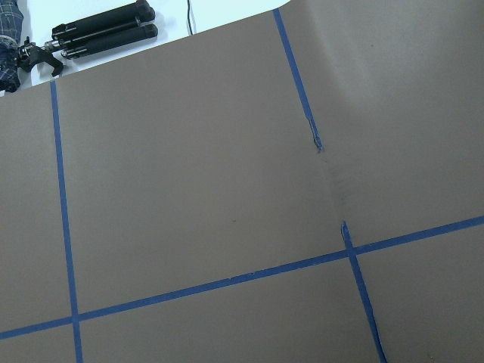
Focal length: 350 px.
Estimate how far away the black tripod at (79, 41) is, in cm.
71.4
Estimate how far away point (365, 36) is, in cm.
53.4
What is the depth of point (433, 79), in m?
0.50
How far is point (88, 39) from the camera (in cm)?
70.5
